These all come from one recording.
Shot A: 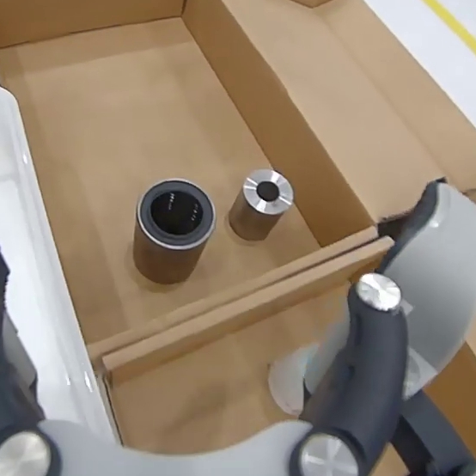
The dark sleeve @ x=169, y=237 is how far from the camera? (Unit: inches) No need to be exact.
Its depth is about 10 inches.
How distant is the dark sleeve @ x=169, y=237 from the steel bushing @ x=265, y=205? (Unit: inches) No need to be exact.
Roughly 3 inches in a straight line.
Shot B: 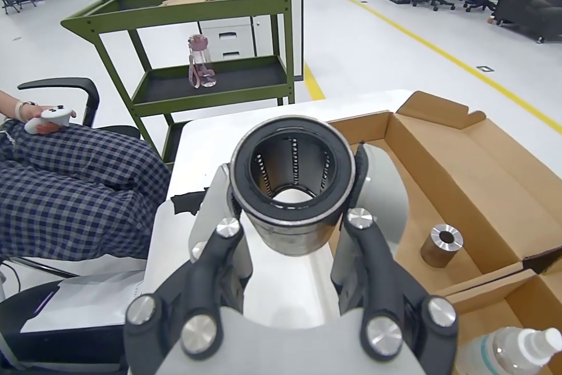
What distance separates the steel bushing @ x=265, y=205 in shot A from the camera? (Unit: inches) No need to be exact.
The camera is 12 inches from the steel bushing @ x=265, y=205 in shot A.
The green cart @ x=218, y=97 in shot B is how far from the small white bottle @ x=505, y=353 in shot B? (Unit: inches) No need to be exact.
Around 40 inches.
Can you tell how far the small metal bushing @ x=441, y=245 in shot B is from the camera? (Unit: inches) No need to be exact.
Around 12 inches.
